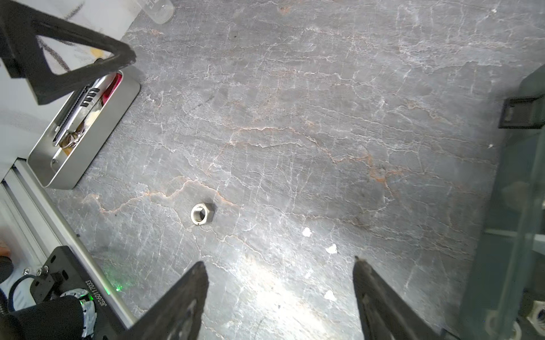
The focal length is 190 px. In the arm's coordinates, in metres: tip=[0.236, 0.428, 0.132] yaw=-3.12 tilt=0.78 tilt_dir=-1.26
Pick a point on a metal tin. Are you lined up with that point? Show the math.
Metal tin: pixel (86, 127)
Going straight down, the gripper lands at: (307, 247)
Gap right in the picture ≈ -0.355 m
Gap up in the picture ≈ 0.161 m
Picture right, in the arm's axes = (cos(yaw), sin(yaw)) = (cos(-3.12), sin(-3.12)) = (-1.000, -0.022)
Picture up, in the arm's axes = (-sin(yaw), cos(yaw)) = (0.022, -1.000)
Move = gap right × picture right + gap up × picture up = -0.355 × (-1.000, -0.022) + 0.161 × (0.022, -1.000) = (0.359, -0.153) m
Goal = tip + move = (0.236, 0.428) + (0.359, -0.153) = (0.595, 0.275) m
Length of the move = √(0.359² + (-0.153)²) = 0.390 m
Lined up (within 0.02 m)? 0.390 ≥ 0.02, so no
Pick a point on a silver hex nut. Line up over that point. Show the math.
Silver hex nut: pixel (201, 213)
Going straight down, the gripper lands at: (307, 247)
Gap right in the picture ≈ -0.133 m
Gap up in the picture ≈ 0.033 m
Picture right, in the arm's axes = (cos(yaw), sin(yaw)) = (cos(-3.12), sin(-3.12)) = (-1.000, -0.022)
Picture up, in the arm's axes = (-sin(yaw), cos(yaw)) = (0.022, -1.000)
Move = gap right × picture right + gap up × picture up = -0.133 × (-1.000, -0.022) + 0.033 × (0.022, -1.000) = (0.134, -0.030) m
Goal = tip + move = (0.236, 0.428) + (0.134, -0.030) = (0.370, 0.398) m
Length of the move = √(0.134² + (-0.030)²) = 0.137 m
Already lined up (within 0.02 m)? 0.137 ≥ 0.02, so no
